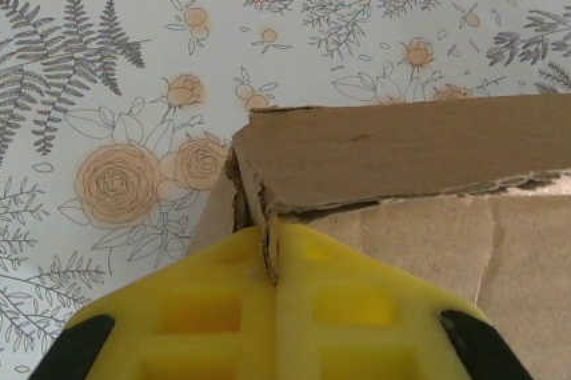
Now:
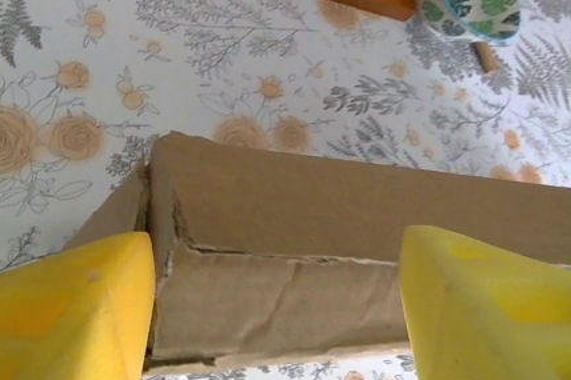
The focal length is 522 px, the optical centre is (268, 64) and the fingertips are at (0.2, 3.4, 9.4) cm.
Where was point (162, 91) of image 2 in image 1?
[288, 87]
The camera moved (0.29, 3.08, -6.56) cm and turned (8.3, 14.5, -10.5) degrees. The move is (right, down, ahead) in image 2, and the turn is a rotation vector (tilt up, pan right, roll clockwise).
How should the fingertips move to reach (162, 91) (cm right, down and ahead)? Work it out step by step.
In image 1: (288, 87)
Lens distortion: small
With the camera's turn undone = (288, 87) rotated by (-8.3, -14.5, 10.5) degrees = (142, 156)
Shift in y = 156 - 91 = 65 px
Pixels from centre = 156 - 64 = 92 px
Depth = (focal length * move down - pixels from centre * move ahead) / shift = (522 * 3.08 - 92 * (-6.56)) / 65 = (1607.76 - (-603.52)) / 65 = 2211.28 / 65 = 34.0 cm
Right of the camera = (x - centre x) * depth / focal length = (162 - 268) * 34.0 / 522 = -6.9 cm
Down from the camera = (y - centre y) * depth / focal length = (91 - 64) * 34.0 / 522 = 1.8 cm
From the fingertips = (right, down, depth) - fingertips = (-6.9, 1.8, 34.0) - (0.2, 3.4, 9.4) = (-7.1, -1.6, 24.6) cm
If I closed now, would that point be between the fingertips? no
